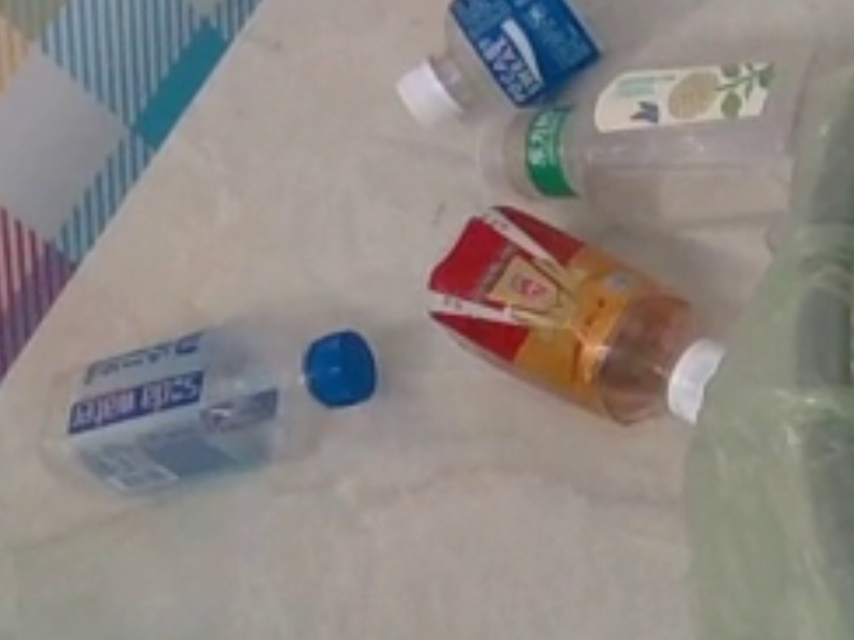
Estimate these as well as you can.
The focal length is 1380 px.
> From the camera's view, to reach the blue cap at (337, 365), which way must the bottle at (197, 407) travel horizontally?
Right
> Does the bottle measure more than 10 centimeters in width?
No
